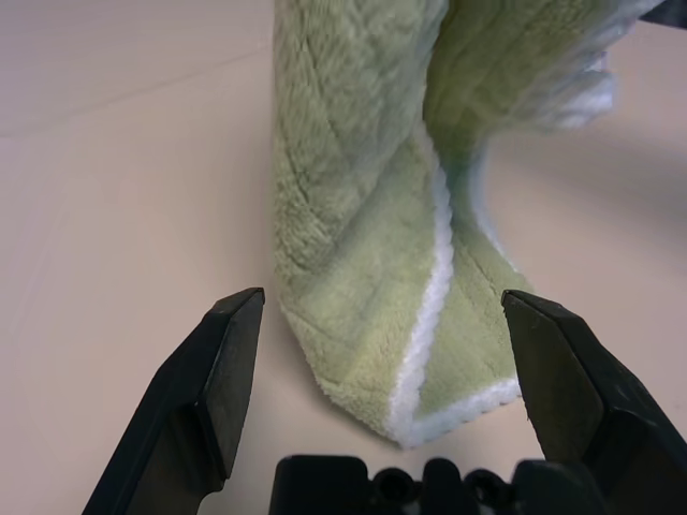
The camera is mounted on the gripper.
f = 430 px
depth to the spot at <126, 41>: 19.6 inches.
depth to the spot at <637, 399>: 2.9 inches.
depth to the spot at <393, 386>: 6.7 inches.
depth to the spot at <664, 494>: 2.5 inches.
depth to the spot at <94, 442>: 6.7 inches.
